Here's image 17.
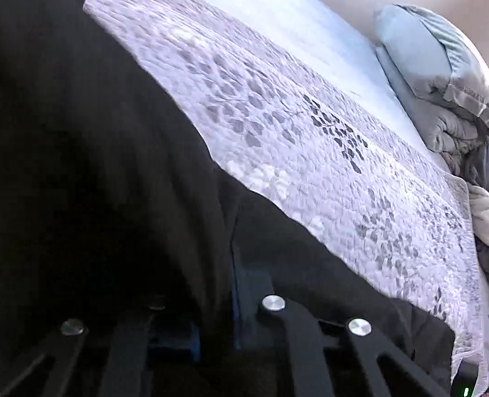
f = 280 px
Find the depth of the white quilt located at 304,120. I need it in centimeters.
Around 42.9 cm.

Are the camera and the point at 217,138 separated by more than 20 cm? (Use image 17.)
Yes.

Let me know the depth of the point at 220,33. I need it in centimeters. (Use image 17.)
Close to 42.3 cm.

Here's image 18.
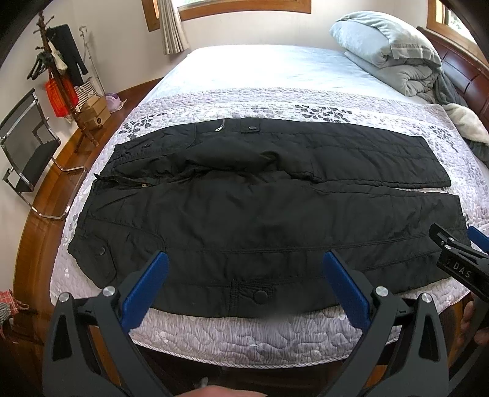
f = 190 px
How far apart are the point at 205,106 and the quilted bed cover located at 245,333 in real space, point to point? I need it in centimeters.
My estimate is 56.3 cm.

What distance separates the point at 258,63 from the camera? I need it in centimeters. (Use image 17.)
Maybe 43.9 cm.

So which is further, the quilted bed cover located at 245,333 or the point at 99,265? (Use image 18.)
The point at 99,265, it's more distant.

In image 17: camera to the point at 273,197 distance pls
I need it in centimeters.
Maybe 31.2 cm.

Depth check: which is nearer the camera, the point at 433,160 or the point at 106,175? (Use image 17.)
The point at 106,175 is in front.

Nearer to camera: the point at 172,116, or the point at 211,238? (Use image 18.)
The point at 211,238 is in front.

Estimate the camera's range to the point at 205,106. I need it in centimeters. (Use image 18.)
Approximately 50.8 cm.

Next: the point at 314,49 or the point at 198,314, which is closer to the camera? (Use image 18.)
Looks like the point at 198,314.

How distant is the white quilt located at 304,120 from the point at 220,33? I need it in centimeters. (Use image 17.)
The distance is about 20.8 cm.

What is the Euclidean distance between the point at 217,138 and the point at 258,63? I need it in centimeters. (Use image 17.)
I'd say 22.0 cm.

